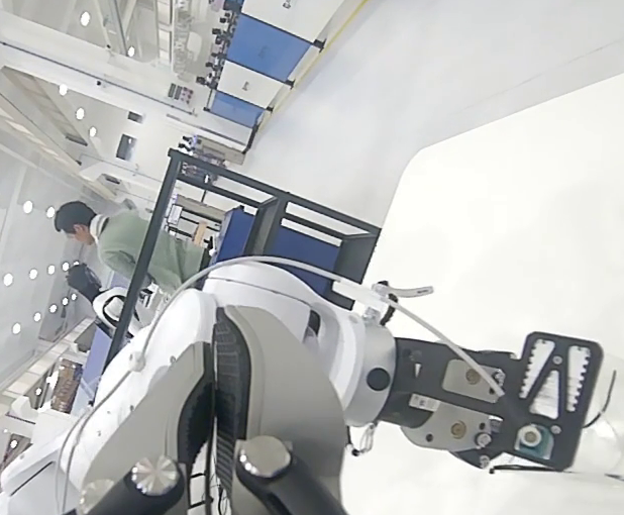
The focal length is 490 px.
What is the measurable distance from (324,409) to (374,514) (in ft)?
1.911

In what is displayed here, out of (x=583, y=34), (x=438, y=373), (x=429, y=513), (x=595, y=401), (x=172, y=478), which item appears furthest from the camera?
(x=583, y=34)

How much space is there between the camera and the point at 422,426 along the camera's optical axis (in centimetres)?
34.0

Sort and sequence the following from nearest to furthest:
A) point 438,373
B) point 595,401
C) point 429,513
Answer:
1. point 438,373
2. point 595,401
3. point 429,513

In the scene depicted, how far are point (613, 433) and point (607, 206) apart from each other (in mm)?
209

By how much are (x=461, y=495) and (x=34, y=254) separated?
650.2 cm

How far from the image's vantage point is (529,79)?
6.894ft

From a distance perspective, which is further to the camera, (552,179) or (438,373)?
(552,179)

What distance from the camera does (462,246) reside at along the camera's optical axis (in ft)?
2.279

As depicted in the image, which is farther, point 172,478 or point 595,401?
point 595,401

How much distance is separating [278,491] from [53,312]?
22.146 feet

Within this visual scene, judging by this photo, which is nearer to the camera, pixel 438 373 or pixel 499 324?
pixel 438 373

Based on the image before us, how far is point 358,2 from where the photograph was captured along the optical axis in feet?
16.525

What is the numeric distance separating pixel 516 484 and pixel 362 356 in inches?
9.21

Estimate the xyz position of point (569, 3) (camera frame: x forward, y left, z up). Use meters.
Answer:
(2.076, -0.907, 0.892)

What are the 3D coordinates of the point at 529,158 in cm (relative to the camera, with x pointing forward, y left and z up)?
(63.9, -24.5, 10.8)

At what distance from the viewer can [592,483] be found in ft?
1.282

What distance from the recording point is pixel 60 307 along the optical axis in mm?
5967

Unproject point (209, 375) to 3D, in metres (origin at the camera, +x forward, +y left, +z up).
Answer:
(0.111, 0.022, -0.027)

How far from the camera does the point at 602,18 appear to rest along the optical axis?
1874 millimetres

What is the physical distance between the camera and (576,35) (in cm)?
196.4

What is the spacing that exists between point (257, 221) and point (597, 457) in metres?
1.393

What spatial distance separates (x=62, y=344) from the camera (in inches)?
227.67
